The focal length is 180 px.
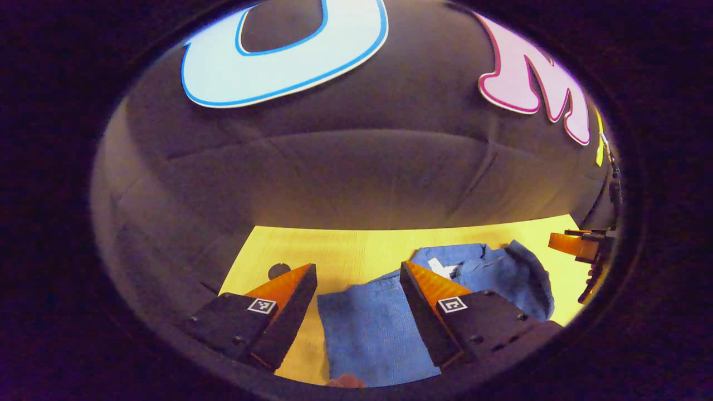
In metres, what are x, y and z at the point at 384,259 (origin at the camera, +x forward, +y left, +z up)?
(0.366, -0.059, -0.133)

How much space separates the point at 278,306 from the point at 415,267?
0.106m

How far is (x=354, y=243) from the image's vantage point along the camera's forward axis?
40.0 cm

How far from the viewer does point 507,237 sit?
1.228 feet

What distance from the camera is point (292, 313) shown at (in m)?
0.081

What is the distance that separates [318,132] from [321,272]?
0.314 meters

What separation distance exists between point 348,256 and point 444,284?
30.0 cm

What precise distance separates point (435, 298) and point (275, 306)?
87 millimetres

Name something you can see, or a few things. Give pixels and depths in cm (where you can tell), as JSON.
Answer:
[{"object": "yellow wooden table", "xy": [345, 245], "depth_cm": 39.7}, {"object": "blue garment", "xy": [373, 328]}]

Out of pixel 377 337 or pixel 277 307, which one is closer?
pixel 277 307

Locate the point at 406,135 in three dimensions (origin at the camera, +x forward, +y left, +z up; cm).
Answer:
(18.6, -5.6, 9.2)

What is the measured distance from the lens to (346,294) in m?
0.307

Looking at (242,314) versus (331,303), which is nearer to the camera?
(242,314)

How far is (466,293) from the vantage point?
0.264 feet

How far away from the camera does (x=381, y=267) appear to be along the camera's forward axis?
355 millimetres

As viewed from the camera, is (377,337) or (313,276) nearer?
(313,276)

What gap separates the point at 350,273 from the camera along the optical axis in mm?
353

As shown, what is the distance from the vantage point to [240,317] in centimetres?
5.2
